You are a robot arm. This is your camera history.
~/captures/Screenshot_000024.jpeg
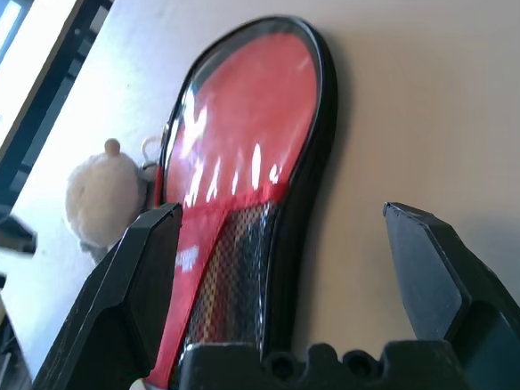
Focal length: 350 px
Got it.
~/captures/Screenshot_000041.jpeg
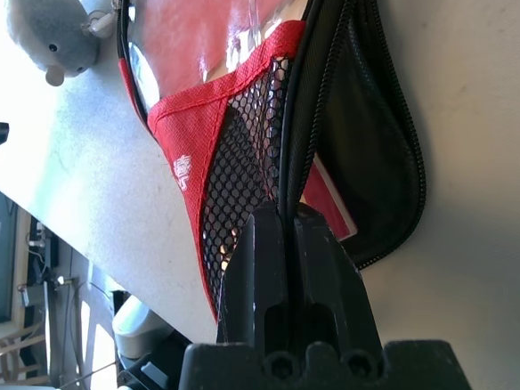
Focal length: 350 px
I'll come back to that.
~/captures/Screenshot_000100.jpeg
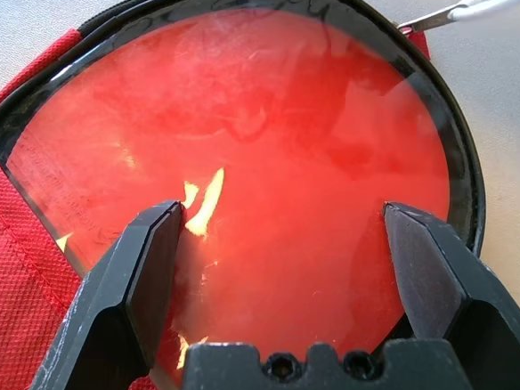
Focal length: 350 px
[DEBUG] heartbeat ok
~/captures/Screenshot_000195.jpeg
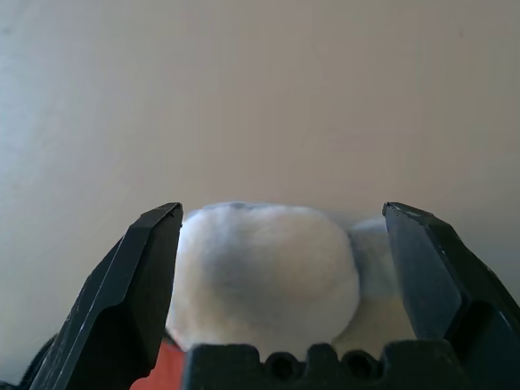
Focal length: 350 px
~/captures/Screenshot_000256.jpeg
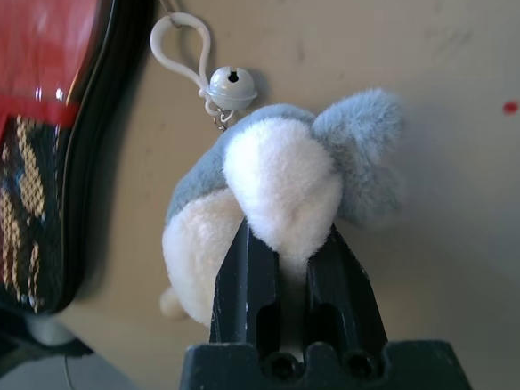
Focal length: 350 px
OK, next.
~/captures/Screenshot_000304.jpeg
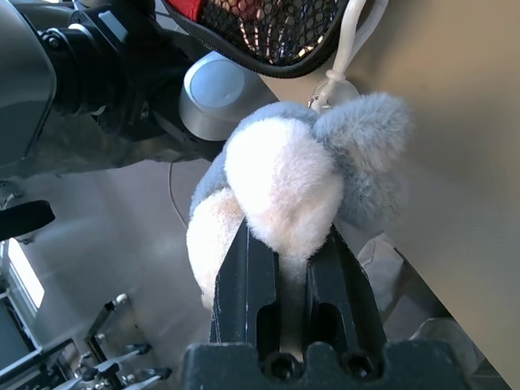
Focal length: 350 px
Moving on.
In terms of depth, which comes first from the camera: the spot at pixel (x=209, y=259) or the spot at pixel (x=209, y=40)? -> spot at pixel (x=209, y=259)
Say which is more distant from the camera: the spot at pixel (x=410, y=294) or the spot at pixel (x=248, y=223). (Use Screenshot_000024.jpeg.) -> spot at pixel (x=248, y=223)
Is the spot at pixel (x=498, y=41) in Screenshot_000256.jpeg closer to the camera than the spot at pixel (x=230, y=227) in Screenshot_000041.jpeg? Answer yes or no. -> yes
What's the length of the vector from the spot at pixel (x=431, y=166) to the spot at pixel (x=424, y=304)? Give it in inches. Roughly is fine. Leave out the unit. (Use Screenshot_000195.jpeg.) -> 4
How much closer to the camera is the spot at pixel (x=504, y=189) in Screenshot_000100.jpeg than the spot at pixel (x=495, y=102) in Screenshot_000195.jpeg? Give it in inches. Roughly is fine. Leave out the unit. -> 2
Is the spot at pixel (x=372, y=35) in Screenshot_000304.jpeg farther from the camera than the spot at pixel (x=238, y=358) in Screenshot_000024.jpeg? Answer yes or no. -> yes
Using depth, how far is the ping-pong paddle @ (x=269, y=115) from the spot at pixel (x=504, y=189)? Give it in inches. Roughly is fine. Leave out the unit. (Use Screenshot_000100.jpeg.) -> 4
